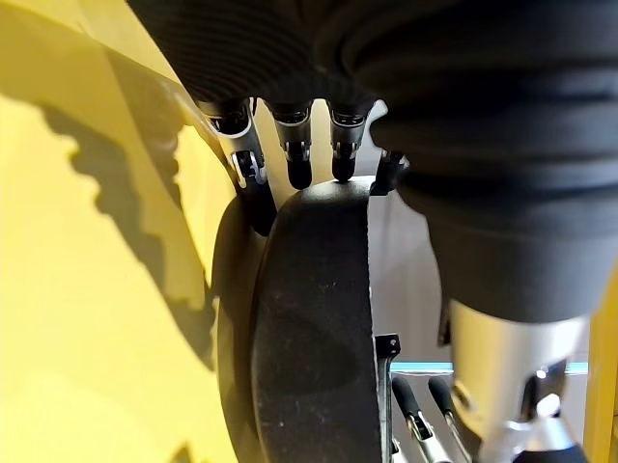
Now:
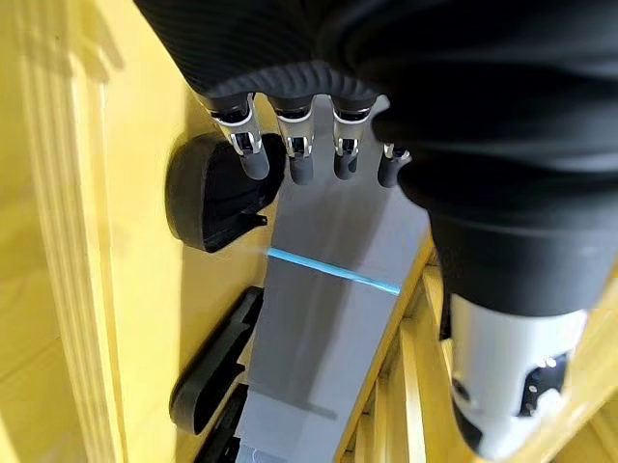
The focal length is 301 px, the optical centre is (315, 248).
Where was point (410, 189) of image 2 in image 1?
on the gripper
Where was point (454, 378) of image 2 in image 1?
on the gripper
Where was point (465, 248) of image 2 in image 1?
on the gripper
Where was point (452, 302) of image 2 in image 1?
on the gripper
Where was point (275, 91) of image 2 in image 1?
on the gripper
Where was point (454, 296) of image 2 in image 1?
on the gripper
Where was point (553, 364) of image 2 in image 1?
on the gripper
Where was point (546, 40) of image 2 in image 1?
on the gripper
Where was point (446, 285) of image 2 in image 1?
on the gripper
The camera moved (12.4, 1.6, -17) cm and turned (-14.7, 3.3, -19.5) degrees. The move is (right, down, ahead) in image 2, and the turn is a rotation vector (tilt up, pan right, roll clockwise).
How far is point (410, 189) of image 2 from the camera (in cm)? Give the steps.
Same point in image 1: it moves with the camera, so can't triangulate
Depth by eye ≈ 6.4 cm
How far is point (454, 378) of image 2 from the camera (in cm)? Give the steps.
Same point in image 1: it moves with the camera, so can't triangulate
Depth by eye ≈ 7.4 cm
